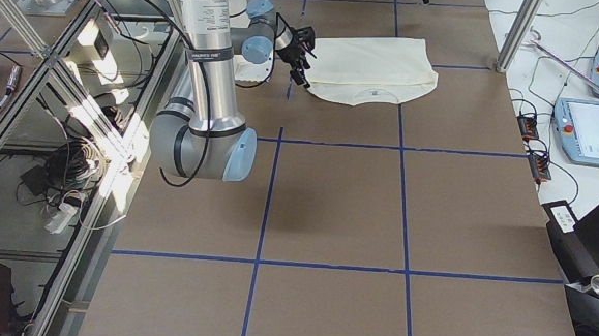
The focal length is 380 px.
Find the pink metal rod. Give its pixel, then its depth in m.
(597, 84), 1.502 m
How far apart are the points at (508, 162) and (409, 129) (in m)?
0.326
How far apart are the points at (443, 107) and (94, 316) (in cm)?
119.7
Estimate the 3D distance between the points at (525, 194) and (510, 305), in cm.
34.2
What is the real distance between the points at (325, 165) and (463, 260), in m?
0.479
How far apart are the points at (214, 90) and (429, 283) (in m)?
0.709
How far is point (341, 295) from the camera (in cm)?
97.3
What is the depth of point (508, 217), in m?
1.096
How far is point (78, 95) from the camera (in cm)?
171.2
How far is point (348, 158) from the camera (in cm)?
121.4
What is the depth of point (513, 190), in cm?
114.6
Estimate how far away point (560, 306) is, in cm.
95.5
